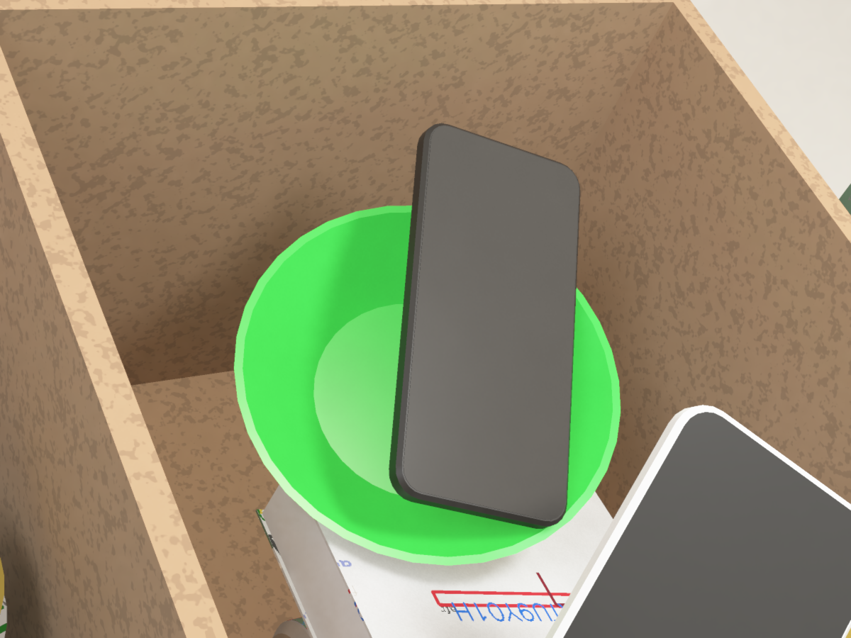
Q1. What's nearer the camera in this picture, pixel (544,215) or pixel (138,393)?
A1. pixel (544,215)

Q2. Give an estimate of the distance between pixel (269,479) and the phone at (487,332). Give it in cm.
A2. 17.6 centimeters

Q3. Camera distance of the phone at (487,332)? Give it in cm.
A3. 52.9 centimeters

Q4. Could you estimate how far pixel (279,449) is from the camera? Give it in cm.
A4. 52.2 centimeters

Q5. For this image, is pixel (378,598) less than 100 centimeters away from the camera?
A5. yep

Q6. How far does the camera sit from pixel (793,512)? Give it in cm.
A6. 43.6 centimeters

